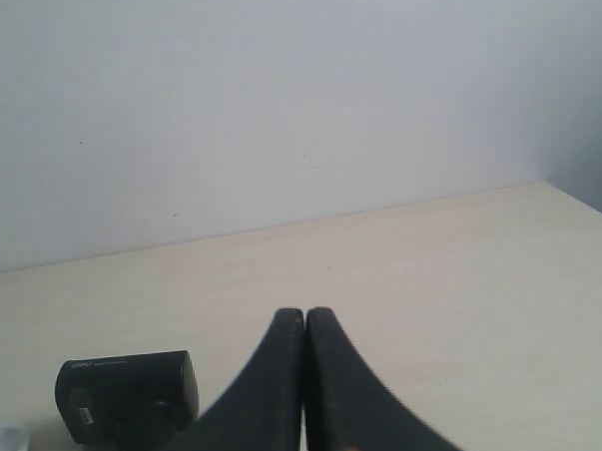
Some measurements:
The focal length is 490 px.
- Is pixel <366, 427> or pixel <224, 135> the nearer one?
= pixel <366, 427>
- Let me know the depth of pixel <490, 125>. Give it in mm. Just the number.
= 669
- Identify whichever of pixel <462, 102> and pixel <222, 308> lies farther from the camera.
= pixel <462, 102>
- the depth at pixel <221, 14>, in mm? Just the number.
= 559
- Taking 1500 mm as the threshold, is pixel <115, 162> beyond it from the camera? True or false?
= false
